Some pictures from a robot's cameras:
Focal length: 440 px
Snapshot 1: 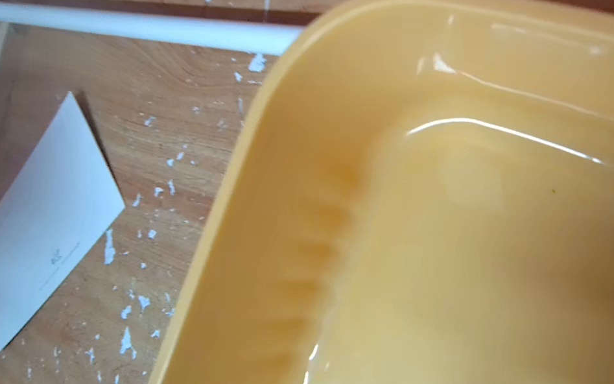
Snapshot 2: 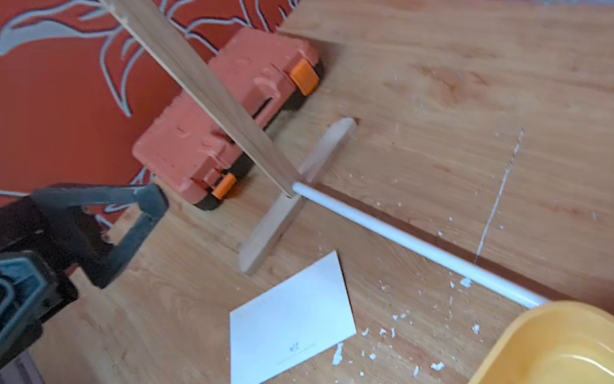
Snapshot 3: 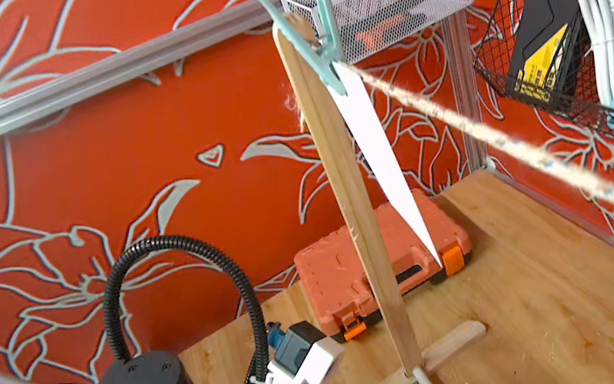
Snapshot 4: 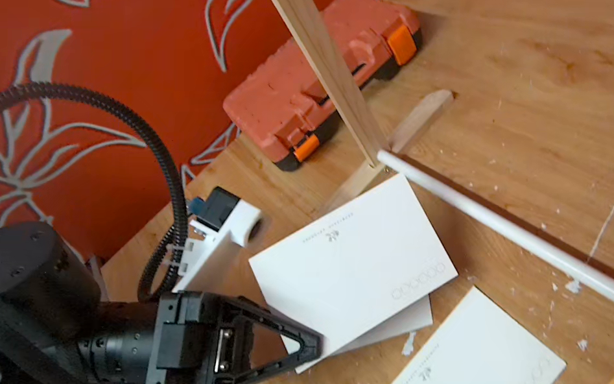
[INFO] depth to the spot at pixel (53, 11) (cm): 64.6
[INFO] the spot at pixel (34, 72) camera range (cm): 66.1
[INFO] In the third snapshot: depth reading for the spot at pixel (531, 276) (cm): 61.4
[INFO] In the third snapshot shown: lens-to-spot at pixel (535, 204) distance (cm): 73.0
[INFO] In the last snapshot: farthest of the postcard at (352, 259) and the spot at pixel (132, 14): spot at pixel (132, 14)
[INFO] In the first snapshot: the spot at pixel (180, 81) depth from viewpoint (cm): 27.8
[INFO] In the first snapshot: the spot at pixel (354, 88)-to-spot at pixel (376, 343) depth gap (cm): 2.3
